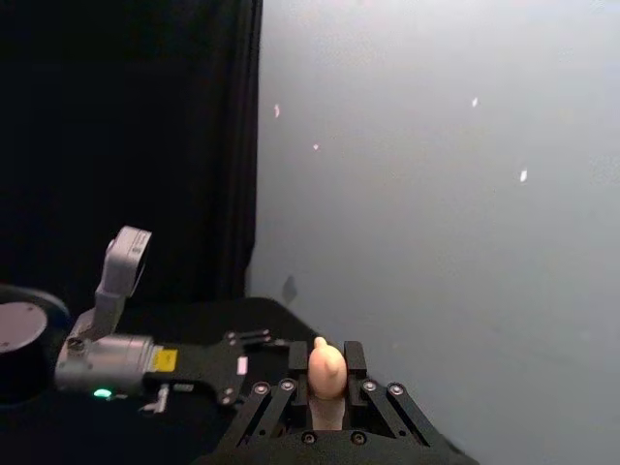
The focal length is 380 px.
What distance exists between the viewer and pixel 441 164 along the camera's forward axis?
524 millimetres

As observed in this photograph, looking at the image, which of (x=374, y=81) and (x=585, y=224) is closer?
(x=585, y=224)

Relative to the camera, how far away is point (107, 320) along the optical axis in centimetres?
32.3

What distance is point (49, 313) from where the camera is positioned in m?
0.364

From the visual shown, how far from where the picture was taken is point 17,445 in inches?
16.62

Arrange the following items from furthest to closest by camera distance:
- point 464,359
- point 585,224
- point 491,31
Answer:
point 464,359, point 491,31, point 585,224

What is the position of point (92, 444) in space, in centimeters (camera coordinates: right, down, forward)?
(-24.9, 24.4, 43.6)

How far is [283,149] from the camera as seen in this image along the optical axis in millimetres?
890

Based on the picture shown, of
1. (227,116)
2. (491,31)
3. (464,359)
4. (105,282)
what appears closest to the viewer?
(105,282)

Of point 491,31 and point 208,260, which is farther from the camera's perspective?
point 208,260

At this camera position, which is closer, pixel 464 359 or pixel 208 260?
pixel 464 359

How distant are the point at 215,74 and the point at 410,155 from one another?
0.599m

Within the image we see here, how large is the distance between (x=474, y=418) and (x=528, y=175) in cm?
31.3

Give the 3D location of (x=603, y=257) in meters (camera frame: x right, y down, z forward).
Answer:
(0.288, 0.024, 0.369)

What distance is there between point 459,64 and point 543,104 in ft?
0.430

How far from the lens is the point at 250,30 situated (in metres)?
0.946

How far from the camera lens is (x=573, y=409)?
393mm

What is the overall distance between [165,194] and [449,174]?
679mm

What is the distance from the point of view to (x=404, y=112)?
57.8 centimetres

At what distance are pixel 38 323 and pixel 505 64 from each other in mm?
563

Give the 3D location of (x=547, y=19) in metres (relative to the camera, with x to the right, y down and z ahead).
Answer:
(0.256, -0.228, 0.404)

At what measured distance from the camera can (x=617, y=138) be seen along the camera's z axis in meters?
0.356

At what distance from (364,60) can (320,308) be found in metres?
0.476
